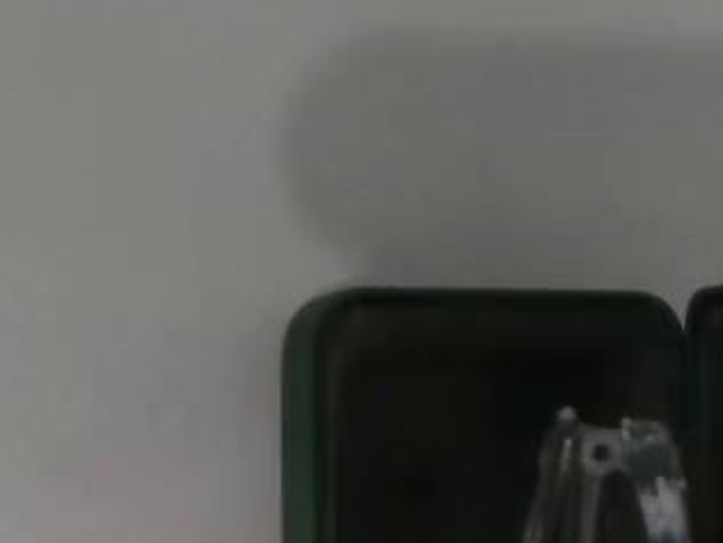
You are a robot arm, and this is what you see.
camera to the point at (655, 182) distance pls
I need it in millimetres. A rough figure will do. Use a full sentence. Seen from the camera, the point at (655, 182) lies at a depth of 251 mm.
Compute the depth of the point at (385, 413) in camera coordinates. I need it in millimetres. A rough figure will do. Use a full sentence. The distance from the camera to the point at (385, 413) is 212 mm.
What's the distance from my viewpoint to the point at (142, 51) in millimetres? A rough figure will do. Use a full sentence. In this image, the depth of the point at (142, 51) is roughly 227 mm.
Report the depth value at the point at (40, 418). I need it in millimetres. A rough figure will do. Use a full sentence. The scene depth at the point at (40, 418) is 217 mm.
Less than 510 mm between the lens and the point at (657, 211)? Yes.
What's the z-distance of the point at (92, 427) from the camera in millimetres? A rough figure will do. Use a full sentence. In this image, the depth of the point at (92, 427) is roughly 219 mm.
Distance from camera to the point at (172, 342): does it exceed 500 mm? No.
